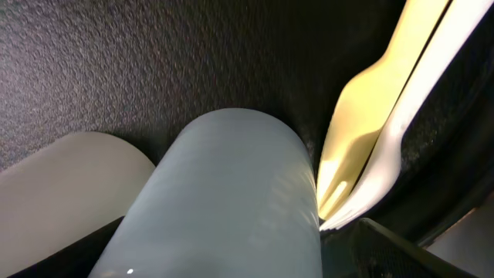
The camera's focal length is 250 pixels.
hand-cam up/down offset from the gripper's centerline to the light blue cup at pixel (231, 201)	Up by 2 centimeters.
